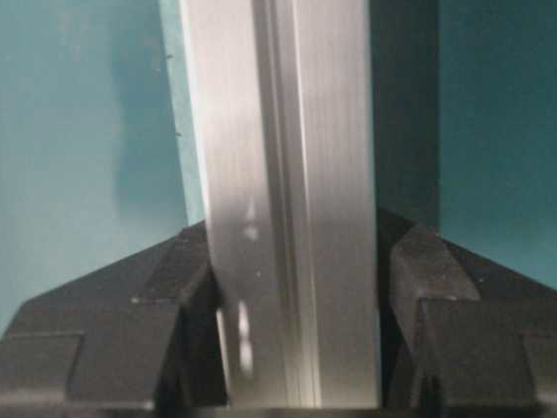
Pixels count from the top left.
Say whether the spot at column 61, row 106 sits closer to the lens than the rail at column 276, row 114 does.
No
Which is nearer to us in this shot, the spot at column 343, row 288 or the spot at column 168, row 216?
spot at column 343, row 288
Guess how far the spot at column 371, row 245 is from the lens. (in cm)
11.3
